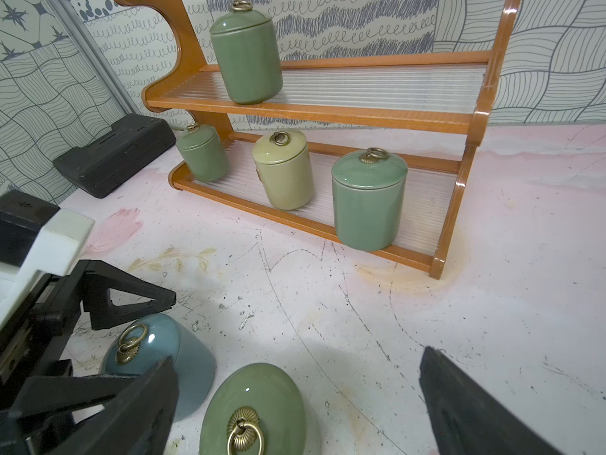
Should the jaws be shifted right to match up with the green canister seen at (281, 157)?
Nope.

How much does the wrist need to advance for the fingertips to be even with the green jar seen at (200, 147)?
382 mm.

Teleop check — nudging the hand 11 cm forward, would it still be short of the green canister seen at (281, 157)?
Yep.

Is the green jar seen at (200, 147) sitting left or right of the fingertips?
Left.

